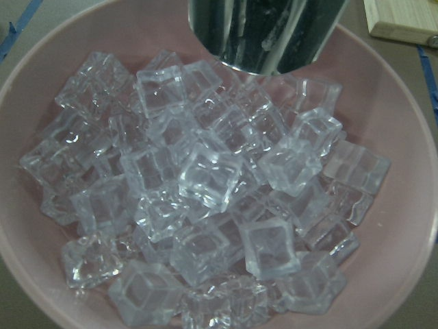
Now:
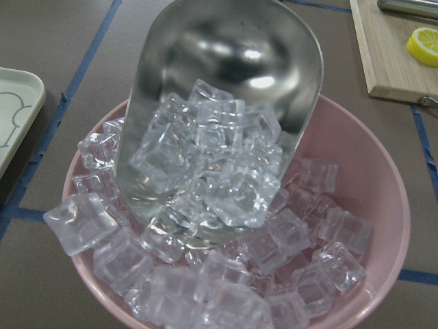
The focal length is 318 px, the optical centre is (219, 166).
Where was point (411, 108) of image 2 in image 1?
[418, 50]
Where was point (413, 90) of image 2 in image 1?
[421, 28]
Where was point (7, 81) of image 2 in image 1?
out of view
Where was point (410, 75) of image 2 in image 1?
[418, 12]
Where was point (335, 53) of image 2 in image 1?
out of view
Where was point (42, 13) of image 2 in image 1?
out of view
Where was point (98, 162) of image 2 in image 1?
moved
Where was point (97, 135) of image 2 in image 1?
moved
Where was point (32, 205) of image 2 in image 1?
out of view
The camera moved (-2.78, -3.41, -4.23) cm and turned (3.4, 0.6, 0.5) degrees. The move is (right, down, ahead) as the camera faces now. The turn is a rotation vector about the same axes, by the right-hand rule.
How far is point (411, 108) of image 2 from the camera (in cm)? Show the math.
Same point in image 1: (418, 50)
Lens distortion: small
With the camera's turn undone = (418, 50) rotated by (-3.4, -0.6, -0.5) degrees = (409, 70)
Shift in y = 70 - 108 = -38 px
Pixels from centre = 70 - 166 = -96 px
Depth = (focal length * move down - pixels from centre * move ahead) / shift = (318 * (-3.41) - (-96) * (-4.23)) / (-38) = (-1084.38 - 406.08) / (-38) = -1490.46 / (-38) = 39.2 cm
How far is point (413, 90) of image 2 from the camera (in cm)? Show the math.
Same point in image 1: (421, 28)
Lens distortion: small
With the camera's turn undone = (421, 28) rotated by (-3.4, -0.6, -0.5) degrees = (411, 49)
Shift in y = 49 - 90 = -41 px
Pixels from centre = 49 - 166 = -117 px
Depth = (focal length * move down - pixels from centre * move ahead) / shift = (318 * (-3.41) - (-117) * (-4.23)) / (-41) = (-1084.38 - 494.91) / (-41) = -1579.29 / (-41) = 38.5 cm
